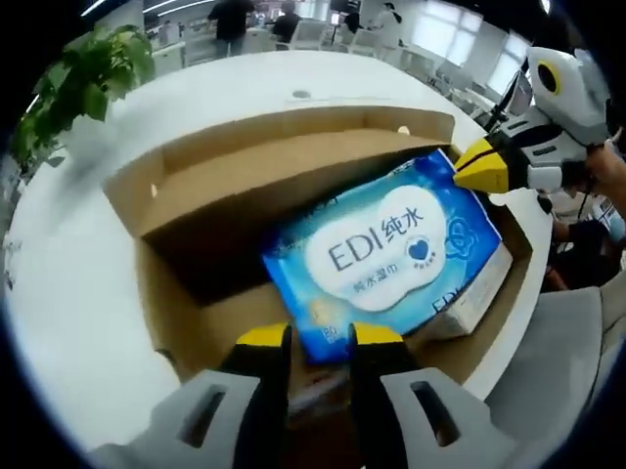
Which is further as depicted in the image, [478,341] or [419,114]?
[419,114]

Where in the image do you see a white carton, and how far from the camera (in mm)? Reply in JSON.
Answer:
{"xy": [469, 303], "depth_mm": 118}

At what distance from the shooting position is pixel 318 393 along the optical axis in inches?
4.65

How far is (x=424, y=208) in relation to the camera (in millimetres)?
140

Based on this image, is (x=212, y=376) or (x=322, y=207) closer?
(x=212, y=376)

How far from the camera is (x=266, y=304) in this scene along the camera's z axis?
0.517 feet

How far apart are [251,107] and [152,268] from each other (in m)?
0.342

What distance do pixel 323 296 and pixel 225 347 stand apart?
3.53 inches

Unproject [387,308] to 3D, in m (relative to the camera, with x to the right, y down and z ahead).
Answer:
(0.044, 0.049, 0.124)

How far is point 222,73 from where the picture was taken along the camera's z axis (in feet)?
1.413

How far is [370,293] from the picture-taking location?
12.6cm

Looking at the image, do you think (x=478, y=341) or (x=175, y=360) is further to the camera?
(x=478, y=341)

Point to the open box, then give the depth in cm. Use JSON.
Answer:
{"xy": [196, 195], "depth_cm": 11.0}

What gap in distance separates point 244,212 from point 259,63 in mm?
686

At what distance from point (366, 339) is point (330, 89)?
503mm

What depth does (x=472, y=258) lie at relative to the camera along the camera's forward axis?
4.96 inches

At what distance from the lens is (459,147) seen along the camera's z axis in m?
0.373

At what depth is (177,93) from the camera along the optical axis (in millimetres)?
355

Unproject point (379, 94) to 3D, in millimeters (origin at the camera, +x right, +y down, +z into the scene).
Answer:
(155, -367, 442)

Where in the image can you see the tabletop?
[78,293]
